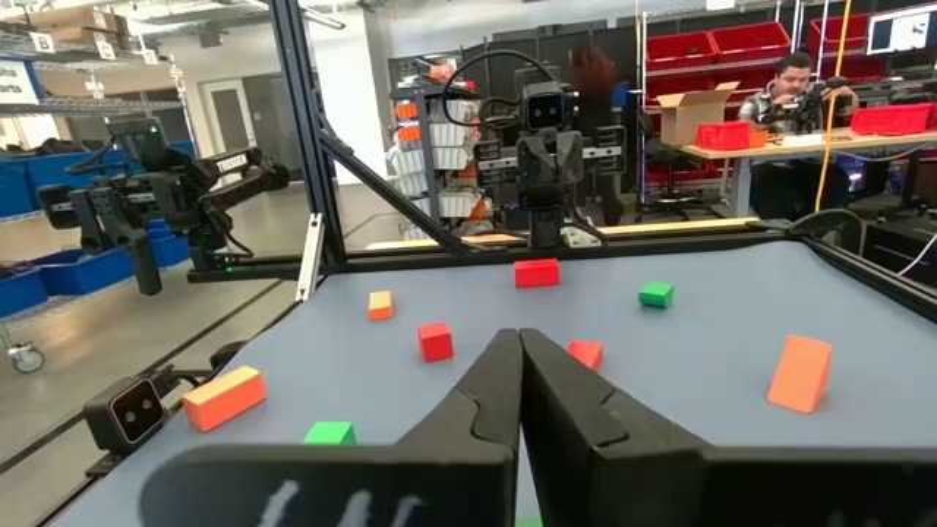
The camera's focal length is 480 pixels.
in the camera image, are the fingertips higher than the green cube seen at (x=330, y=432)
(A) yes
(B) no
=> (A)
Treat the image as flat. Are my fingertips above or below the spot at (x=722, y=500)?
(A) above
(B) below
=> (A)
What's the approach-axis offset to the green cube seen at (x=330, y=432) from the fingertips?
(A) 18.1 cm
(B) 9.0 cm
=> (A)
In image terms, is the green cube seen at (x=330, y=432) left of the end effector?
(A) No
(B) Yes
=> (B)
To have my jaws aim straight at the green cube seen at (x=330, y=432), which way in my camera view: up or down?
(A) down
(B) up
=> (A)
